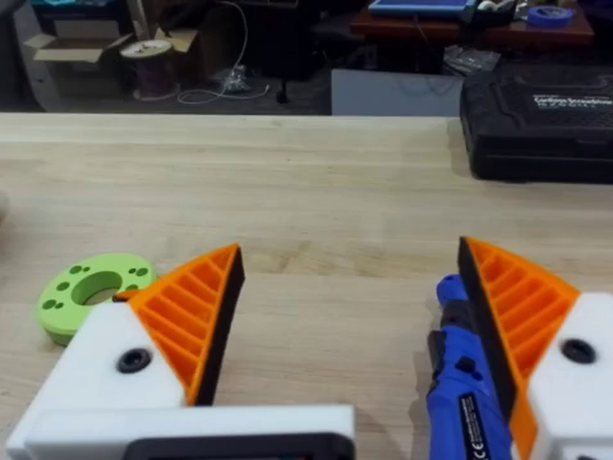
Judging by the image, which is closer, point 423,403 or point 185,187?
point 423,403

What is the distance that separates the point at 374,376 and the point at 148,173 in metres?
0.371

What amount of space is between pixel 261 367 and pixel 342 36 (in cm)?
235.0

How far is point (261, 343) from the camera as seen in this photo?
356 millimetres

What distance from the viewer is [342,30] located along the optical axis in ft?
7.982

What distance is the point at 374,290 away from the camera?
388 millimetres

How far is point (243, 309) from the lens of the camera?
38.4 centimetres

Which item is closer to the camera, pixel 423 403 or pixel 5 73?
pixel 423 403

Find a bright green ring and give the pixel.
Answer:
[91,293]

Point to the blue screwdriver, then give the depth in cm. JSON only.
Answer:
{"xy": [456, 371], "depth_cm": 28.0}

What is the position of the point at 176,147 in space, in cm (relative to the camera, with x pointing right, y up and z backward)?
(-16.4, 10.5, -60.9)

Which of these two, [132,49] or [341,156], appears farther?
[132,49]

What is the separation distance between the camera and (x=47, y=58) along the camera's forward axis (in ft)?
9.784

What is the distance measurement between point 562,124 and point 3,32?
1.471 m

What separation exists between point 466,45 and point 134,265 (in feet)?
3.973

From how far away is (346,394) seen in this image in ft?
1.040

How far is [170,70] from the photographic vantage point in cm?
307.1

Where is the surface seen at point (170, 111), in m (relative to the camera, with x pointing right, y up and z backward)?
(-0.817, 0.717, -2.893)

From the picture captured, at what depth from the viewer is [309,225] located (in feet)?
1.519
